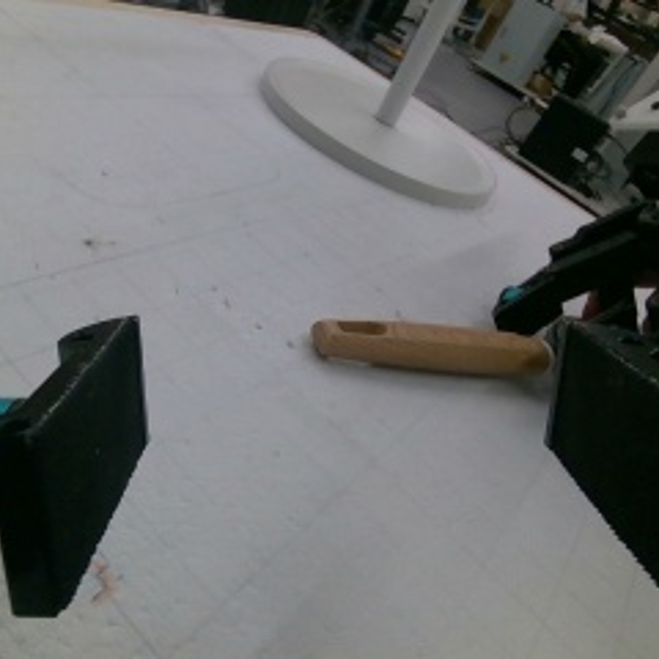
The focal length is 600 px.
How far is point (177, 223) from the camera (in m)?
0.274
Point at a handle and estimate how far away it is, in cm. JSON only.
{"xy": [429, 344], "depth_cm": 25.4}
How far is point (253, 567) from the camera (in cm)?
16.2
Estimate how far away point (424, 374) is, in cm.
26.3
